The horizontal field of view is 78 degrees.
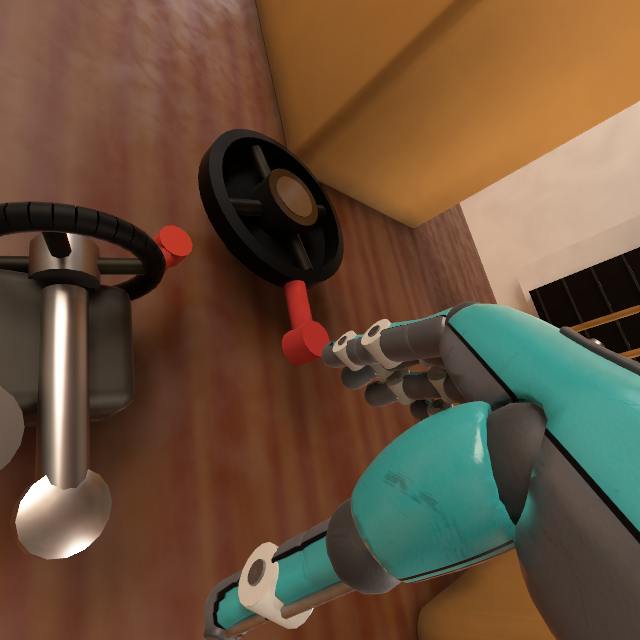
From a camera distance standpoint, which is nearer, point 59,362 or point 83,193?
point 59,362

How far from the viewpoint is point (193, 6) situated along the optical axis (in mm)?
588

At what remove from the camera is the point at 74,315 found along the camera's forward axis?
242 millimetres

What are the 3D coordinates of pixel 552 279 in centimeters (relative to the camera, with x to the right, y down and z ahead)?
(154.1, -26.8, 262.8)

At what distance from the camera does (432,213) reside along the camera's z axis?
0.817 metres

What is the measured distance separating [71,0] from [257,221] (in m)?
0.316

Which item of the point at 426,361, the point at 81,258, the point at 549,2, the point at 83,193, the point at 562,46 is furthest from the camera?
the point at 562,46

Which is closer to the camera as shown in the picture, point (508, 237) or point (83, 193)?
point (83, 193)

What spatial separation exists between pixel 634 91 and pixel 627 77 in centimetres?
4.4

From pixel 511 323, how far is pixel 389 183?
67.4 cm

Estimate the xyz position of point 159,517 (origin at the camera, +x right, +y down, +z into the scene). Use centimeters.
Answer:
(-12.2, 15.0, 30.1)

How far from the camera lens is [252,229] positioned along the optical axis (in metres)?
0.406

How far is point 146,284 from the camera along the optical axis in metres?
0.292

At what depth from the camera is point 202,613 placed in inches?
11.71

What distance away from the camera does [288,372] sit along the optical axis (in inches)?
17.73

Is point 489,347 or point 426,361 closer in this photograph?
point 489,347

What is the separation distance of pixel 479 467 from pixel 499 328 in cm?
2.8

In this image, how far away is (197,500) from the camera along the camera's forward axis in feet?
1.068

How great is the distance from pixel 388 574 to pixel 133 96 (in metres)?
0.522

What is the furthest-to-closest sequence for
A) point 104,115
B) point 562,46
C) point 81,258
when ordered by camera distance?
point 562,46 > point 104,115 > point 81,258

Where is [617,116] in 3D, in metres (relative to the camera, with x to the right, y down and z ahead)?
(1.961, -1.341, 2.614)

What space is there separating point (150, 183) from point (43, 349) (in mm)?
241

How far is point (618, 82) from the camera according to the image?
568mm
